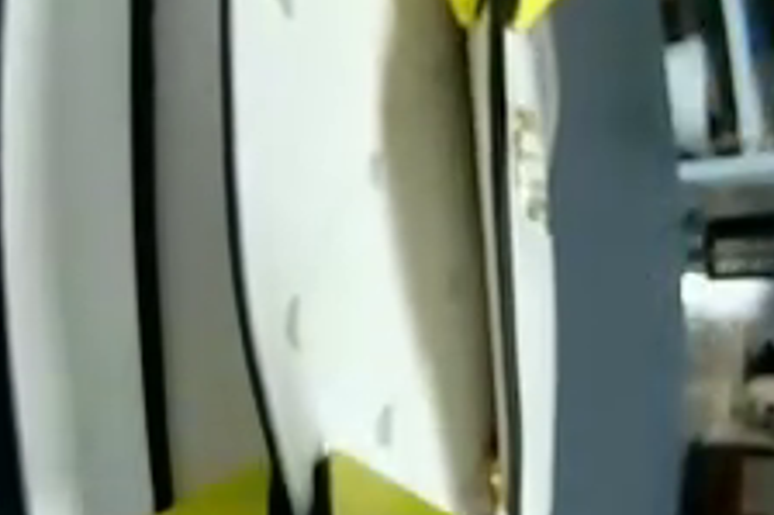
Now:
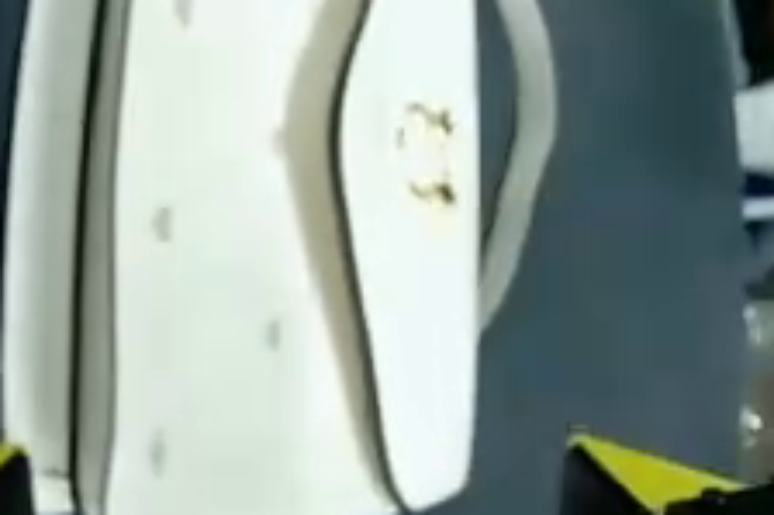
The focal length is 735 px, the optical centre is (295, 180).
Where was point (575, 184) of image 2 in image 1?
[549, 175]
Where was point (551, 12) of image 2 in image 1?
out of view
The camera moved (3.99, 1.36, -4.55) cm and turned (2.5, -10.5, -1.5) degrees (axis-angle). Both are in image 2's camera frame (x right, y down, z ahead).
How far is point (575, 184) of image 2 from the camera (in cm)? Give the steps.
In image 1: (549, 175)
Lens distortion: too large to triangulate
Depth ≈ 36.2 cm
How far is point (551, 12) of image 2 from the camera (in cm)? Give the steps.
In image 1: out of view, so can't triangulate
Depth ≈ 36.4 cm
